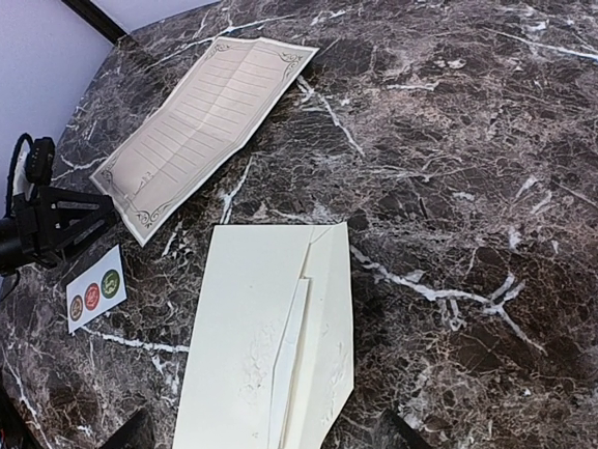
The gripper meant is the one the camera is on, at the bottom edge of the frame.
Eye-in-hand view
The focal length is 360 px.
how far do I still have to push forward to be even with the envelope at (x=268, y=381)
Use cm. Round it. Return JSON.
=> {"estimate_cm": 12}
